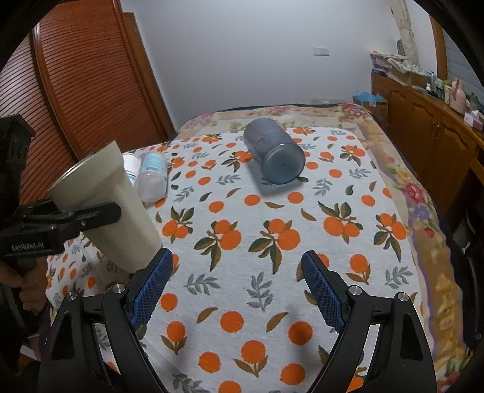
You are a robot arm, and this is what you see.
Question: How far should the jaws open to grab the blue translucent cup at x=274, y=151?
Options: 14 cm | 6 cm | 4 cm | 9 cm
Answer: 6 cm

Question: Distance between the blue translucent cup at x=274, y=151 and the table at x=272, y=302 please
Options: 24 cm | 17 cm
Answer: 17 cm

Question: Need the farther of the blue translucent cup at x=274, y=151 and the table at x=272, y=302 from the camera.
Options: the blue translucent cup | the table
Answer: the blue translucent cup

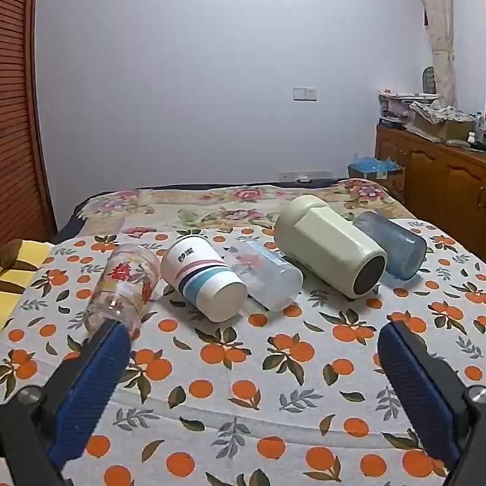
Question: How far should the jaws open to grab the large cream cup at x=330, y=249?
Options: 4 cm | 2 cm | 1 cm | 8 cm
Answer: 8 cm

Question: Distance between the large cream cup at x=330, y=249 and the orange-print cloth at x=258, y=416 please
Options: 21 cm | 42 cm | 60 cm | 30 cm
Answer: 21 cm

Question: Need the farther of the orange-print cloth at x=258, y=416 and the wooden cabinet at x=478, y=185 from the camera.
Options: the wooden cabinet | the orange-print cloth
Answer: the wooden cabinet

